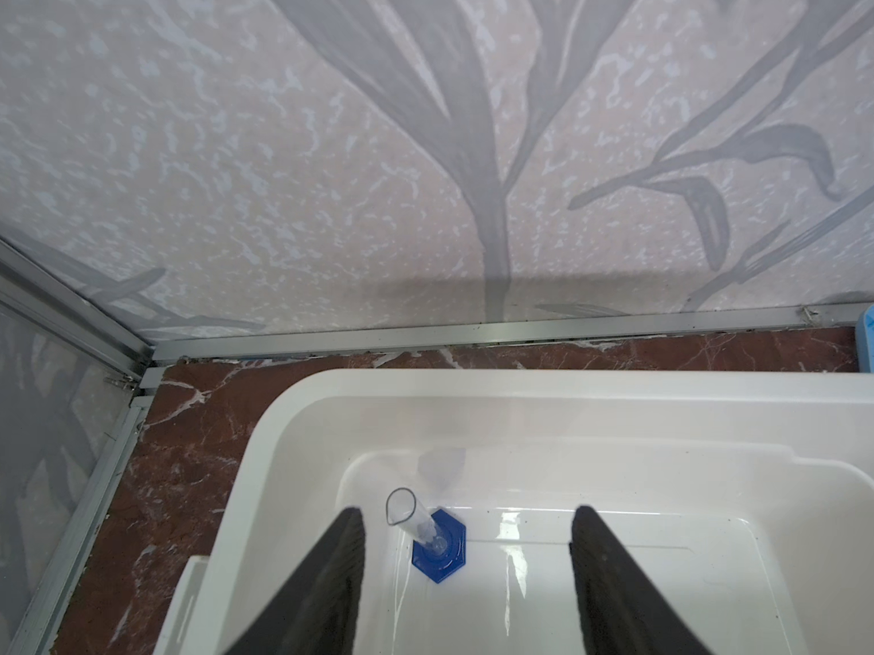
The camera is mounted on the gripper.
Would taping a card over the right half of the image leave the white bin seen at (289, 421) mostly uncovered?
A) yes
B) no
A
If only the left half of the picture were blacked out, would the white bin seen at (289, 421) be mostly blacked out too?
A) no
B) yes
B
